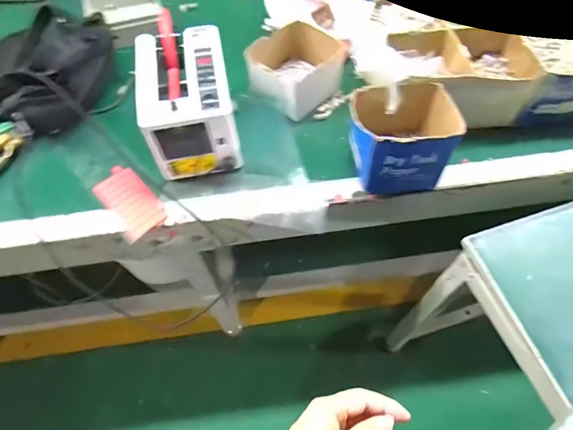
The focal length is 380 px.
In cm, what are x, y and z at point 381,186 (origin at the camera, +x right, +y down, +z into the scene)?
(15.3, -4.6, 60.6)

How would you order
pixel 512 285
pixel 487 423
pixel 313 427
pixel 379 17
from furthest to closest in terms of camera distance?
pixel 487 423 > pixel 379 17 > pixel 512 285 > pixel 313 427

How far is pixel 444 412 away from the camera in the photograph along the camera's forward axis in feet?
3.634

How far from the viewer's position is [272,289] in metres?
1.219

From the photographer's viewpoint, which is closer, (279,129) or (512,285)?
(512,285)

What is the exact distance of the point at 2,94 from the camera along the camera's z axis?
686mm

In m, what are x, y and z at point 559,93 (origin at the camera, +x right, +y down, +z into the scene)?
(0.463, -0.206, 0.638)

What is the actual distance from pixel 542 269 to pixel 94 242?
2.320 ft

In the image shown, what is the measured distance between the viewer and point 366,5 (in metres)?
0.705

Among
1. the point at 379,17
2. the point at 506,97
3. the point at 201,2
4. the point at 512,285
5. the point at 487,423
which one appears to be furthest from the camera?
the point at 487,423

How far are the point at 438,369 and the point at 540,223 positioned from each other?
0.717 m

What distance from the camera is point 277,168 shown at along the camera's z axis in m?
0.670

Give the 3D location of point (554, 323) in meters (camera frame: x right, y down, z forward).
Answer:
(0.377, 0.153, 0.529)

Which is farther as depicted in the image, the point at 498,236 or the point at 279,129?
the point at 279,129

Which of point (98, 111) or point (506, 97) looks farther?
point (98, 111)

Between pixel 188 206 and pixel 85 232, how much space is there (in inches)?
6.71

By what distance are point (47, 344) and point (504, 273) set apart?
4.251ft

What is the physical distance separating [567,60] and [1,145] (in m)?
1.022

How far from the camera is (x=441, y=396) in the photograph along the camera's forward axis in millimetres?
1125

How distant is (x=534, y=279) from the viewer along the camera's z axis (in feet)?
1.832

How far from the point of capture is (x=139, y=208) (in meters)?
0.625

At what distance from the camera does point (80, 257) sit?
2.110 ft

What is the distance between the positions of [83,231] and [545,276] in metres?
0.723
